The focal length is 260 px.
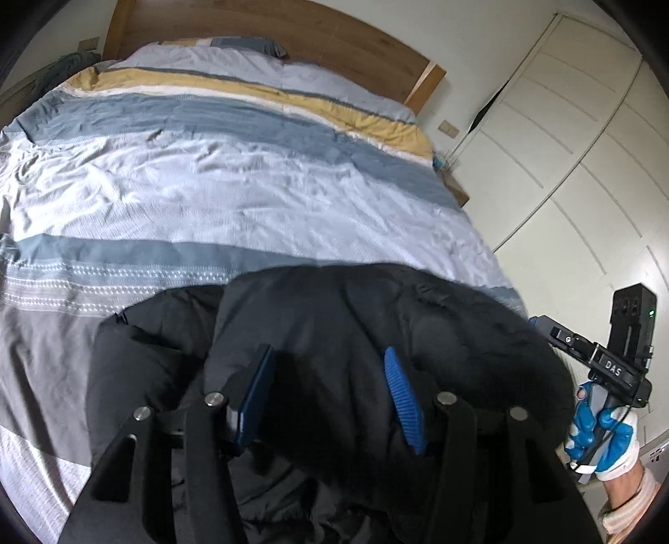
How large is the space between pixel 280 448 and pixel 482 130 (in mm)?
2014

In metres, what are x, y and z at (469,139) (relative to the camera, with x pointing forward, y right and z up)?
(1.462, 1.005, 1.021)

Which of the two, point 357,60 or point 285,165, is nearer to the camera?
point 285,165

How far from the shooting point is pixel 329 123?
0.823 m

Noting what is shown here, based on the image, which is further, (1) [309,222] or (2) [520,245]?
(2) [520,245]

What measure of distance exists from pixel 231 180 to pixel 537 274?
1.458 metres

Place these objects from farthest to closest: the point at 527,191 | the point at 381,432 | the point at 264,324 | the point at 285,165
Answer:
the point at 527,191, the point at 285,165, the point at 264,324, the point at 381,432

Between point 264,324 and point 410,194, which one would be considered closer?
point 264,324

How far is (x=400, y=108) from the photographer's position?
3.449ft

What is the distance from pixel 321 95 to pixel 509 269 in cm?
133.8

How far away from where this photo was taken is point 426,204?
2.379ft

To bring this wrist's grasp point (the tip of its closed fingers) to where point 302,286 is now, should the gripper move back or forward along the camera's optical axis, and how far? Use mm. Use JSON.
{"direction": "forward", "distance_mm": 66}

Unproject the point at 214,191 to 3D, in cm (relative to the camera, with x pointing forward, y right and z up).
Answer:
(37.0, -19.1, 14.6)

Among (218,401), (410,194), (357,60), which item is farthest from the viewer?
(357,60)

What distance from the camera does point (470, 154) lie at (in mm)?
1478

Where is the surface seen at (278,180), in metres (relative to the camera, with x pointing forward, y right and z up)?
(0.463, -0.102, 0.194)

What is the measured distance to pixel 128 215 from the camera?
27.1 centimetres

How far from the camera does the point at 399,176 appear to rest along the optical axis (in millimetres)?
777

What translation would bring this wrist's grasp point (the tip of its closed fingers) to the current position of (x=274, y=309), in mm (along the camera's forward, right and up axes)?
(45, -39, 15)

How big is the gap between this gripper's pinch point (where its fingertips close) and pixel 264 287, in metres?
0.089

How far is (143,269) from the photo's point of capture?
247 mm

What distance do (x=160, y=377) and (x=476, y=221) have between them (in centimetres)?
175.1

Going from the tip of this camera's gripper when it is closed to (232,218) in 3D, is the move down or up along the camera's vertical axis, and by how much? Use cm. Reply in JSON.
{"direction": "up", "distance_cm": 12.8}

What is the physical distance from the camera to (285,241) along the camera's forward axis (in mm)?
380

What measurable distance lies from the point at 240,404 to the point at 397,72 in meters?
1.592

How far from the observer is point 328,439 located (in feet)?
0.351

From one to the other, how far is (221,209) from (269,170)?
166 mm
